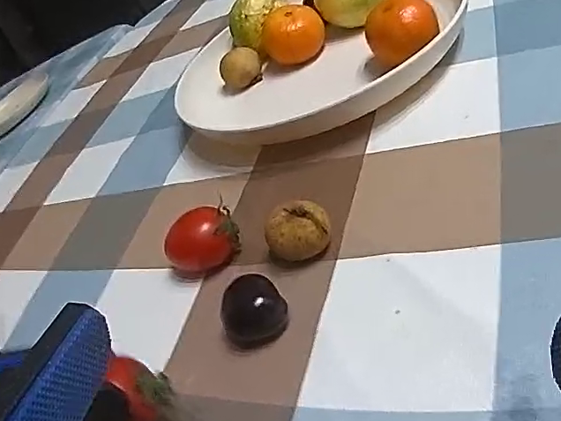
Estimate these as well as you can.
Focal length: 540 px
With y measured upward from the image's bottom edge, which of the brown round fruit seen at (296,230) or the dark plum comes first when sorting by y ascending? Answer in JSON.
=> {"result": "the dark plum"}
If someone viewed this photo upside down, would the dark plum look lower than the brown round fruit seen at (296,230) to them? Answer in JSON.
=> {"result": "no"}
